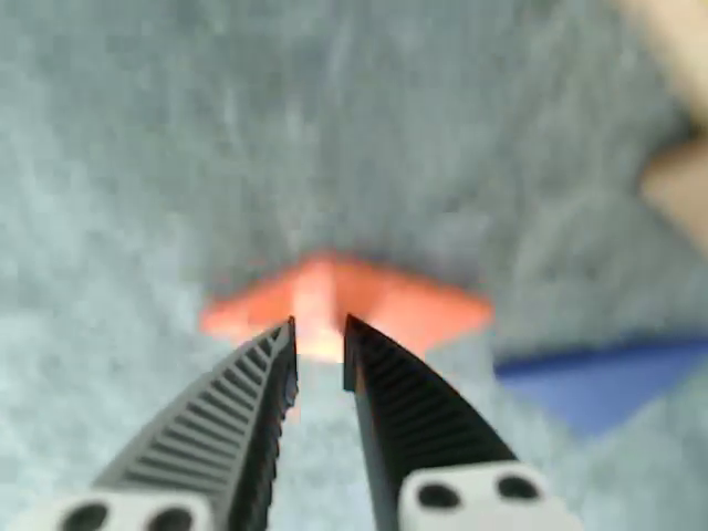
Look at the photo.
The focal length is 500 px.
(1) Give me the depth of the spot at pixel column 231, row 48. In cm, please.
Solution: ~10.2 centimetres
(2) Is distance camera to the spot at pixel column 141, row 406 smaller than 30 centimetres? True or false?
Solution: true
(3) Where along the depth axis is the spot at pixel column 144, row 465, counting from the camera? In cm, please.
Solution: ~7.9 centimetres
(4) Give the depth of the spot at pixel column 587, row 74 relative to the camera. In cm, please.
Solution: ~11.2 centimetres
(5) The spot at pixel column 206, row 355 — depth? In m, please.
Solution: ~0.138 metres
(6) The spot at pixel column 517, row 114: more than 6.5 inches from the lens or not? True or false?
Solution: false
